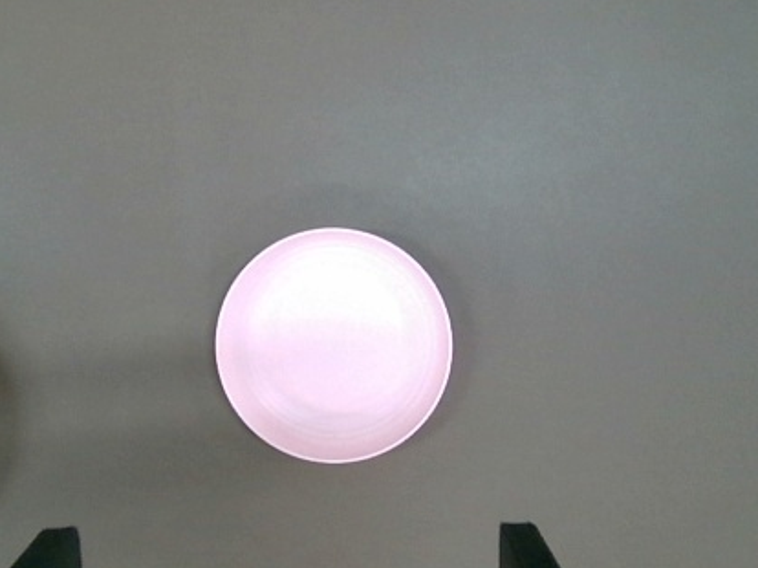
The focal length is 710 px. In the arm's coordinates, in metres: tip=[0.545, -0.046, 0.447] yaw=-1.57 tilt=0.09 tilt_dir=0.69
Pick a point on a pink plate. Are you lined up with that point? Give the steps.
Pink plate: pixel (334, 345)
Where the gripper would land: (351, 325)
Gap right in the picture ≈ -0.015 m
Gap up in the picture ≈ -0.017 m
Picture right, in the arm's axes = (cos(yaw), sin(yaw)) = (cos(-1.57), sin(-1.57)) = (0.001, -1.000)
Picture up, in the arm's axes = (-sin(yaw), cos(yaw)) = (1.000, 0.001)
Move = gap right × picture right + gap up × picture up = -0.015 × (0.001, -1.000) + (-0.017) × (1.000, 0.001) = (-0.017, 0.015) m
Goal = tip + move = (0.545, -0.046) + (-0.017, 0.015) = (0.528, -0.031) m
Distance to move = √((-0.017)² + 0.015²) = 0.023 m
Lined up (within 0.02 m)? 0.023 ≥ 0.02, so no
